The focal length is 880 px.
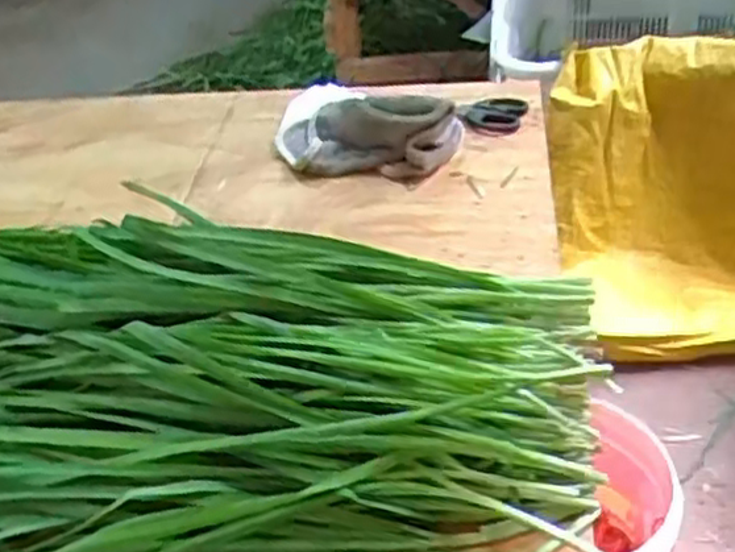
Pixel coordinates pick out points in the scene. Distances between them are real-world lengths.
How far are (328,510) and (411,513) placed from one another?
0.137 feet

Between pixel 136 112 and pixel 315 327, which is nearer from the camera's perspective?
pixel 315 327

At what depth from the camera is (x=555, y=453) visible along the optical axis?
1.496 feet

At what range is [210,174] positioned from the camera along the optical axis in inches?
30.98

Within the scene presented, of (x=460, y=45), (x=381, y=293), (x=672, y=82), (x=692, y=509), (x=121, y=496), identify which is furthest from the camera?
(x=460, y=45)

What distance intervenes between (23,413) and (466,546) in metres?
0.259

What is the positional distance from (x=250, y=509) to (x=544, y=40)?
182.6cm

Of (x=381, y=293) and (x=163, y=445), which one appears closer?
(x=163, y=445)

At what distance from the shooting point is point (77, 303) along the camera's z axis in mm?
524

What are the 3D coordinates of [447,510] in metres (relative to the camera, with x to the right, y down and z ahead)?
(0.040, 0.118, 0.446)

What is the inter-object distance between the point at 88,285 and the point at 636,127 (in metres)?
0.974

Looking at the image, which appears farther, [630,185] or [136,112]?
[630,185]

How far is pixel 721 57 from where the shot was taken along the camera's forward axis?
1298mm

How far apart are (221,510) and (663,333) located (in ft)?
3.222

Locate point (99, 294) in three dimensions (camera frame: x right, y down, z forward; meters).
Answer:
(-0.160, 0.011, 0.529)

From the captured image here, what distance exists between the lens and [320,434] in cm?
45.2

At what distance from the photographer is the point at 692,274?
1.414 meters

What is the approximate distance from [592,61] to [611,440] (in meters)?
0.556

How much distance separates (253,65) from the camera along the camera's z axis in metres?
2.321

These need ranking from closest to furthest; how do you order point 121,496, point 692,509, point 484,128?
point 121,496
point 484,128
point 692,509

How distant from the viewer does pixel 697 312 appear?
51.74 inches

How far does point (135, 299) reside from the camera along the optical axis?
52.5cm

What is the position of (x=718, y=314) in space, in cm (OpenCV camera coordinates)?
(52.2, 5.7, 130.9)
